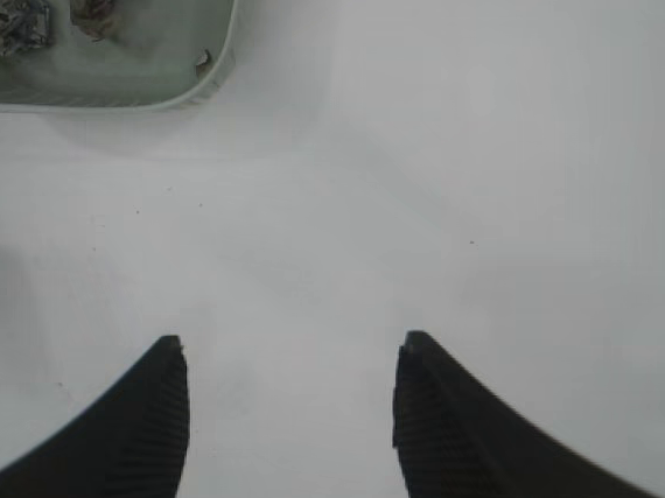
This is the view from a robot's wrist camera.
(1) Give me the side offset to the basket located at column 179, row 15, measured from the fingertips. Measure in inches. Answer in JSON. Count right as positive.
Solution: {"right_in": -2.1}
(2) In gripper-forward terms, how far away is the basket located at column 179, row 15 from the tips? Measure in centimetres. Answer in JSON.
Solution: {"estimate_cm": 22.3}
